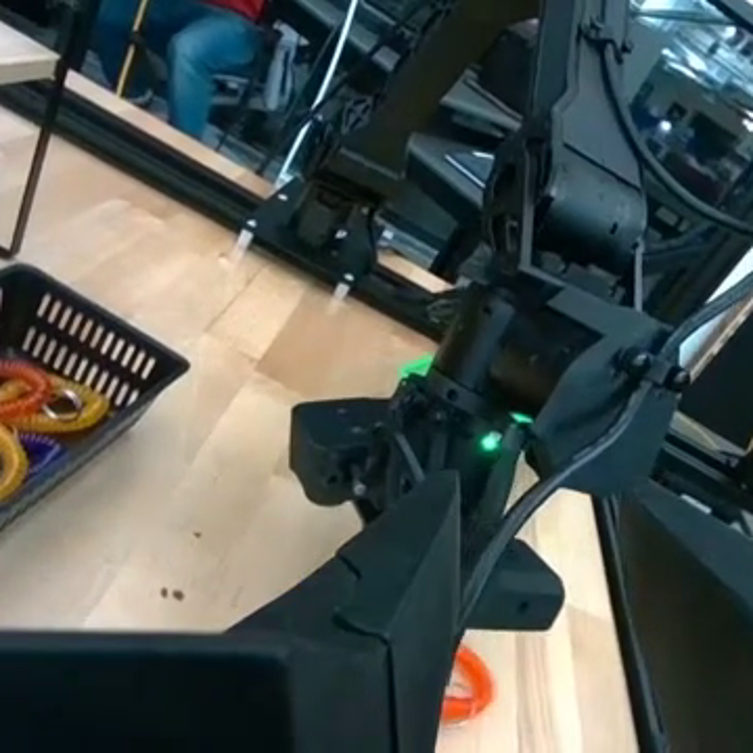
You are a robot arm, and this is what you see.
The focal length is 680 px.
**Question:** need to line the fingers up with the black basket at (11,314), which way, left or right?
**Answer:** left

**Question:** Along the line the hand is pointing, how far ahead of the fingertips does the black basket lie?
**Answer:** 32.0 centimeters

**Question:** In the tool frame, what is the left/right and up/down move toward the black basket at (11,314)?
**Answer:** 30.4 centimeters left, 4.9 centimeters down

